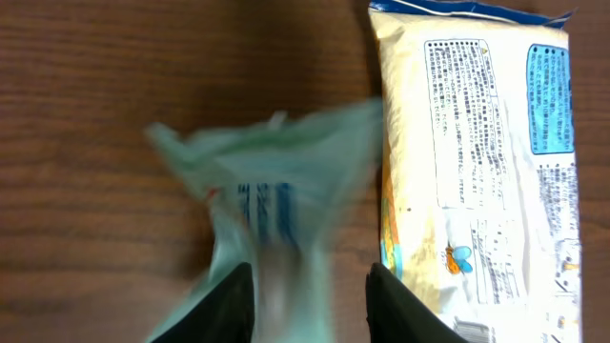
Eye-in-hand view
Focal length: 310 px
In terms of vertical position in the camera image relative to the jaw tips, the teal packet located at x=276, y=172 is further up.
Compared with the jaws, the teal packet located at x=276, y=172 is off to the left.
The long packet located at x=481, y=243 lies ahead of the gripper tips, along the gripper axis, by 5.2 cm.
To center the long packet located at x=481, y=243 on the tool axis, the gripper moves 8.8 cm to the right and 2.7 cm down.
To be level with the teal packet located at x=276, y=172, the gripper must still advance 7.7 cm.
